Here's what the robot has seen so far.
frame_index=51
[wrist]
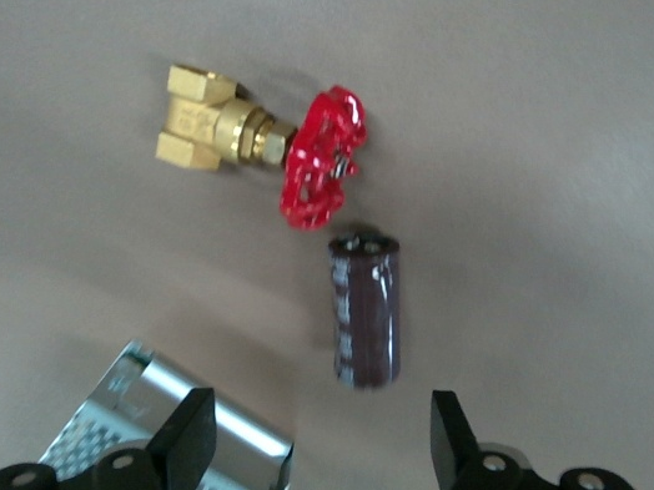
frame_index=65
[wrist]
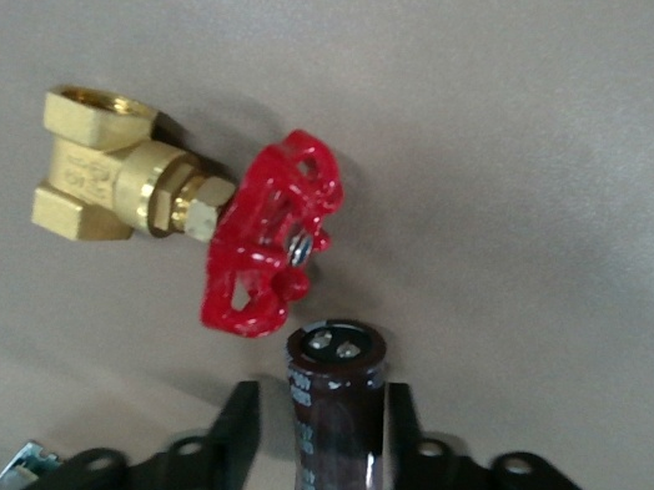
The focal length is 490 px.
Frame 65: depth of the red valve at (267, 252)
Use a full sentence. The camera sees the red valve at (267, 252) at a depth of 9.8 cm.
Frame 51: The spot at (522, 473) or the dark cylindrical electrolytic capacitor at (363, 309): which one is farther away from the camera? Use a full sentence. Comparing the spot at (522, 473) with the dark cylindrical electrolytic capacitor at (363, 309), the object at greater depth is the dark cylindrical electrolytic capacitor at (363, 309).
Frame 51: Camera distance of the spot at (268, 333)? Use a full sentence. Along the camera's viewing axis, the spot at (268, 333) is 22.9 cm out.
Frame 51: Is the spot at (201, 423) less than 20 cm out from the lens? yes
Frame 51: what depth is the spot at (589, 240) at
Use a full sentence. The camera sees the spot at (589, 240) at a depth of 20.6 cm.
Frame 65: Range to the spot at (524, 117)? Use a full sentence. The spot at (524, 117) lies at roughly 12.9 cm from the camera.
